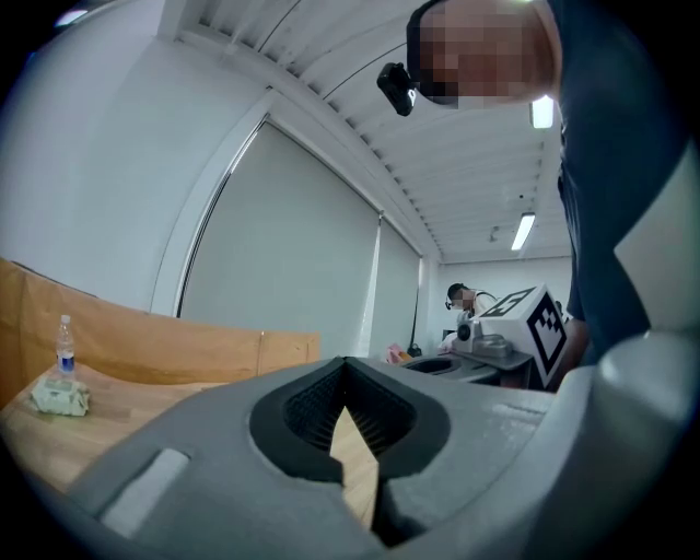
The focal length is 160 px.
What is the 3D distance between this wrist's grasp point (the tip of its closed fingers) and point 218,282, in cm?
102.6

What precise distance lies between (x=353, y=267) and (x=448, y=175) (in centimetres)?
178.8

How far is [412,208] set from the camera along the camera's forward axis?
2.511 metres

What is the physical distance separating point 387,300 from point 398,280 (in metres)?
0.471

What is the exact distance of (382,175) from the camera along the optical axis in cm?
185.8

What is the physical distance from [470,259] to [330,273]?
11.900 ft

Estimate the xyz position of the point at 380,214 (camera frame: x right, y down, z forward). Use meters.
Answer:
(0.436, -0.919, 2.241)

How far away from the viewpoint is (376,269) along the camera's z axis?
6.870ft

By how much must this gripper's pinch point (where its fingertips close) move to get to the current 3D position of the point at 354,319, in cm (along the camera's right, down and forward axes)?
(4.9, 38.2, 161.2)

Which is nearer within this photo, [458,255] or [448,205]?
[448,205]

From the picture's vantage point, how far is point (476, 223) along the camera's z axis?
250.7 centimetres

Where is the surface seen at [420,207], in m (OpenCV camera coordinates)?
(1.180, -1.198, 2.491)

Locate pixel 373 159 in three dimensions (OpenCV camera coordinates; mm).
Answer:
(287, -1441, 1710)

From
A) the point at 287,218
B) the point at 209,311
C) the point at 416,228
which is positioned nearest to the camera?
the point at 209,311

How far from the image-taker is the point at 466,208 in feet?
7.358

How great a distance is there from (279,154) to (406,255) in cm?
244.9

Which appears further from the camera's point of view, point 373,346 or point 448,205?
point 448,205

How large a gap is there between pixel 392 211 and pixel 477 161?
1.323 meters

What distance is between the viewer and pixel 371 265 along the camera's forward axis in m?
2.014

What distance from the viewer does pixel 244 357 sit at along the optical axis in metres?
0.696

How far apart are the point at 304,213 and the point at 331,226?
1.040 ft

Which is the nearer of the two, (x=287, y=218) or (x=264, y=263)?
(x=264, y=263)

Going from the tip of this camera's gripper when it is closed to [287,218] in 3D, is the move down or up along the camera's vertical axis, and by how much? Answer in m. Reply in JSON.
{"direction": "up", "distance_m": 0.520}

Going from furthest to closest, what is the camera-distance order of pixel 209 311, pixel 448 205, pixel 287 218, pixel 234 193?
pixel 448 205, pixel 287 218, pixel 234 193, pixel 209 311

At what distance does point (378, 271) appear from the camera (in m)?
2.133

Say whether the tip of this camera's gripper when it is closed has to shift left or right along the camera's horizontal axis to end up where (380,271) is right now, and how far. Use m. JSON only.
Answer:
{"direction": "right", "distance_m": 0.397}

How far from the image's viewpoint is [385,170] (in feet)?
6.245
